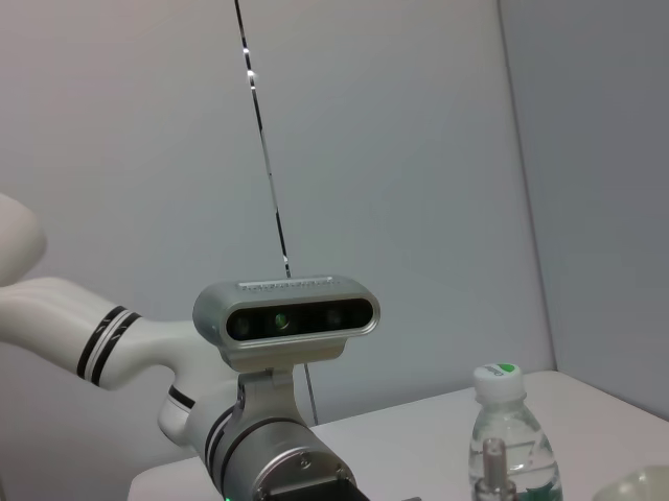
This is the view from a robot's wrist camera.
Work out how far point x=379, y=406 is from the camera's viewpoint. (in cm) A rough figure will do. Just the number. 88
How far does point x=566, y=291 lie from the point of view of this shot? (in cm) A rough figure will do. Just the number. 84
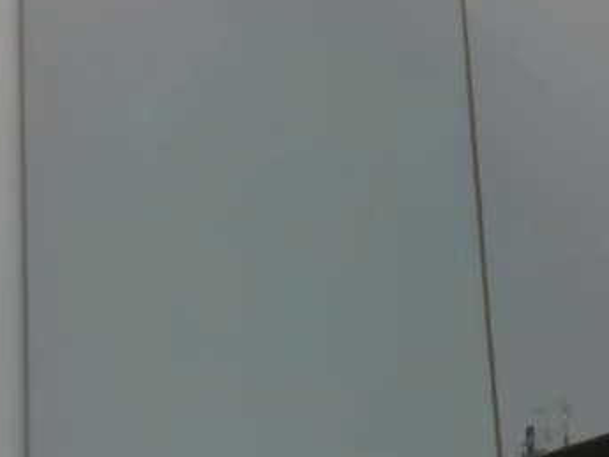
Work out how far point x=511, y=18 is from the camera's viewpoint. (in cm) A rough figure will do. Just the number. 54
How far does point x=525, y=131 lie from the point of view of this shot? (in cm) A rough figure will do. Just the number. 53
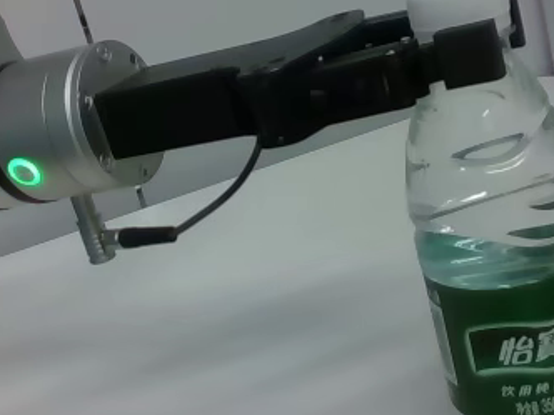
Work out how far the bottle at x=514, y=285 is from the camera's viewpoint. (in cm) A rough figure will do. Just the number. 32
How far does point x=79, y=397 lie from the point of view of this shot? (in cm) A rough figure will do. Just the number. 50
